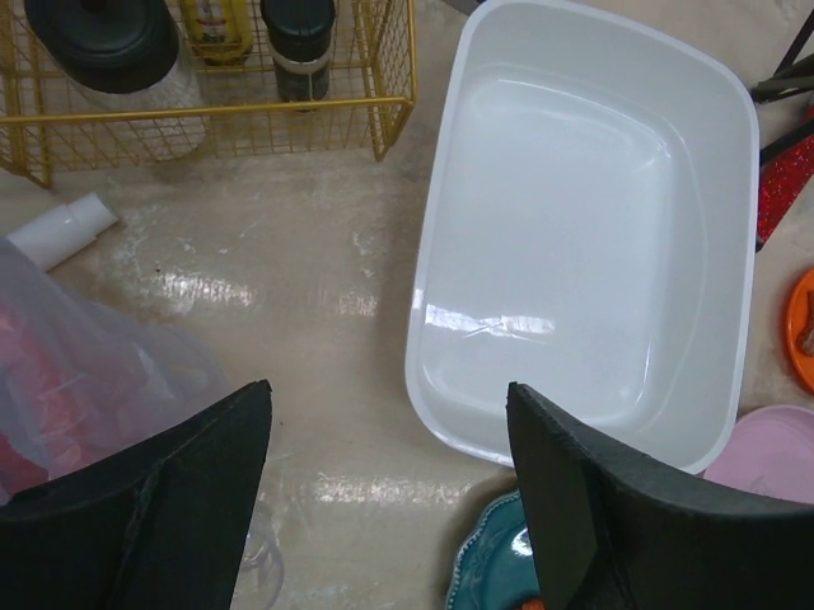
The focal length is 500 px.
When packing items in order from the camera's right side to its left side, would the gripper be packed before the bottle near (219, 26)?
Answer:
yes
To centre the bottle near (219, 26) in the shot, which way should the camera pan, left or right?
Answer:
left
